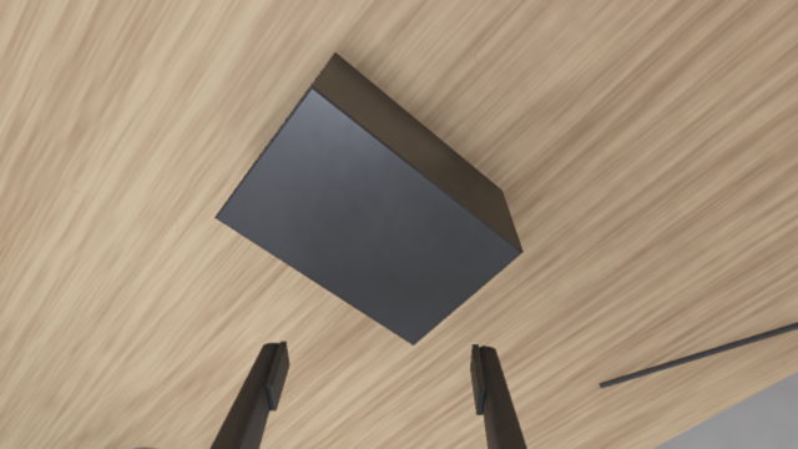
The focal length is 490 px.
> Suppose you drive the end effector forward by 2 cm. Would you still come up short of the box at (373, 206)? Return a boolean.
True
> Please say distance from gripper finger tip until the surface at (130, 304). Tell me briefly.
Distance from the fingertips to the surface at (130, 304): 18.8 cm.
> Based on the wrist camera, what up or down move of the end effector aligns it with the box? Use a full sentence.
In the gripper's frame, the box sits relative to its pointing line, up or down, at 3.6 cm up.
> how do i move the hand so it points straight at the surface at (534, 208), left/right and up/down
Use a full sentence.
Relative to where the gripper currently aims, the surface at (534, 208) lies 7.1 cm right and 0.7 cm up.
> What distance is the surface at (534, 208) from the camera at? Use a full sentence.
Measured from the camera, the surface at (534, 208) is 24.4 cm away.
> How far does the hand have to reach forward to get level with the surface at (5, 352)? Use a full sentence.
The surface at (5, 352) lies ahead of the gripper tips, along the gripper axis, by 9.8 cm.
